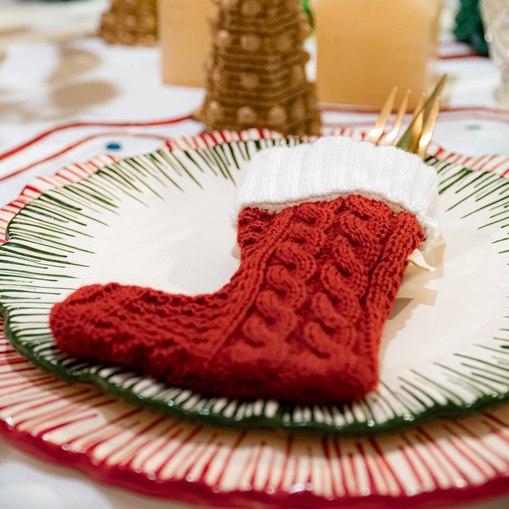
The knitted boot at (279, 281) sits 15 inches from the camera.
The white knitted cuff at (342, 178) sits 18 inches from the camera.
